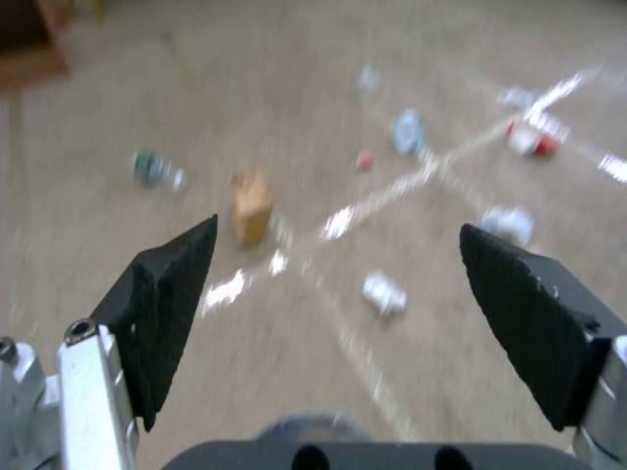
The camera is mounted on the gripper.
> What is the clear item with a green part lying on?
The floor
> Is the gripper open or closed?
The gripper is open.
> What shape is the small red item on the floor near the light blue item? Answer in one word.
Round
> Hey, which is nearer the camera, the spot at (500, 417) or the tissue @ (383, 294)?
The spot at (500, 417).
